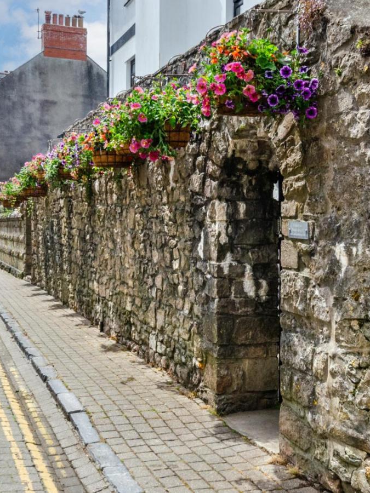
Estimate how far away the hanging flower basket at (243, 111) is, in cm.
485.9
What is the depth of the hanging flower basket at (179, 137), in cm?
681.2
